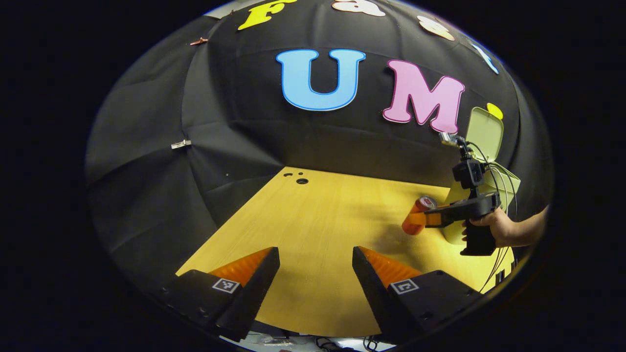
In this image, is the spot at (x=426, y=232) over 30 cm away from the camera? Answer: Yes.
What is the distance between the camera and the spot at (x=383, y=78)? No need to be exact. Reply in plain English. Answer: 43 cm or so.
Need depth of the spot at (x=232, y=258) from the camera. No need to be exact. Reply in plain English. Answer: The camera is 31 cm from the spot at (x=232, y=258).
depth of the spot at (x=273, y=290)
No need to be exact. Reply in plain English. Answer: Maybe 24 cm.
Work out how far the spot at (x=355, y=215) is from the camera's viewpoint. No need to be exact. Reply in plain English. Answer: Looks like 49 cm.
Next, the distance between the spot at (x=298, y=154) and the spot at (x=383, y=78). No need to be exact. Reply in plain English. Answer: The distance is about 53 cm.
I need the depth offset of the spot at (x=298, y=154) relative to the spot at (x=314, y=102), please. No need to be exact. Reply in plain English. Answer: by 19 cm
